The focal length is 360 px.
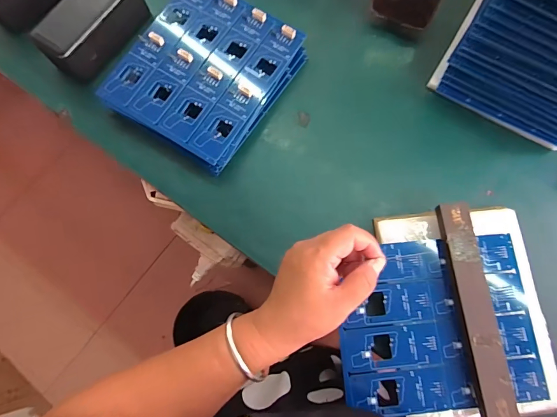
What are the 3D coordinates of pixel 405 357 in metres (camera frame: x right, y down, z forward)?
(0.123, 0.144, 0.340)

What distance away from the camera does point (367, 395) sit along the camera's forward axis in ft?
1.086

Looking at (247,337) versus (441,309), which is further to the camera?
(441,309)

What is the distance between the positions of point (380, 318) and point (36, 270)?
1376 millimetres

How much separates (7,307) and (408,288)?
4.618 ft

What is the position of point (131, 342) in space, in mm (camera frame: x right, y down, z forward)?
(-435, 400, 1109)

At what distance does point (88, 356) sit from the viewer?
1.079 meters

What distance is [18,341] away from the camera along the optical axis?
1266 millimetres

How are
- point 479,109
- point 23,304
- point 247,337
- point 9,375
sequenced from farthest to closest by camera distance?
1. point 23,304
2. point 9,375
3. point 479,109
4. point 247,337

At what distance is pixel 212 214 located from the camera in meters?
0.426

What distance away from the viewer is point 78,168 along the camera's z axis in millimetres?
1416

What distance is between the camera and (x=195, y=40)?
0.443 metres

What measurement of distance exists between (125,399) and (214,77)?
0.332 metres

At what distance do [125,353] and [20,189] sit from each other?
73.0 centimetres

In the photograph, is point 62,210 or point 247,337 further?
point 62,210

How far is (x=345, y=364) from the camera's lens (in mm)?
342

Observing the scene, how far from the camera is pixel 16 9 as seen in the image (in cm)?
48.3

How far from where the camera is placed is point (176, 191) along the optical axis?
1.415ft

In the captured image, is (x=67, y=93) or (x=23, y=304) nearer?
(x=67, y=93)

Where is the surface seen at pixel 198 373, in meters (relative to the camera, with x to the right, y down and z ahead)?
(-0.063, 0.132, 0.292)

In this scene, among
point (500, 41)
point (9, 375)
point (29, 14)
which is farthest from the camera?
point (9, 375)

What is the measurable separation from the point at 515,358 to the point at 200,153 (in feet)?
1.255

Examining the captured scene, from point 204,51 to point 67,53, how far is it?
5.82 inches
